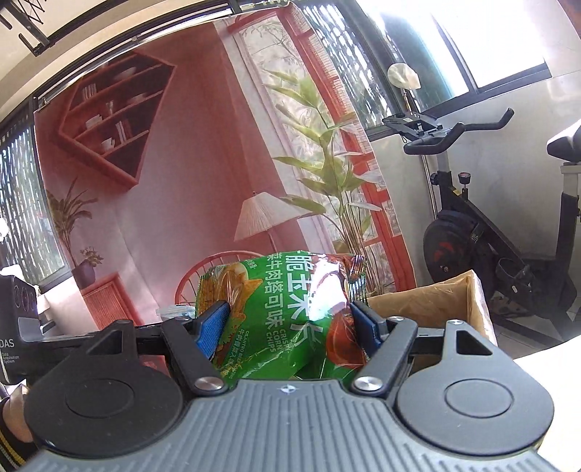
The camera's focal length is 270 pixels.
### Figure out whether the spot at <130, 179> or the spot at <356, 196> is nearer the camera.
spot at <130, 179>

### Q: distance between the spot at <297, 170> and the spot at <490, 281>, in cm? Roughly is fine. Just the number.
89

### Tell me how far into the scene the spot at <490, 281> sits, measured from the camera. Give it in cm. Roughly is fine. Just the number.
87

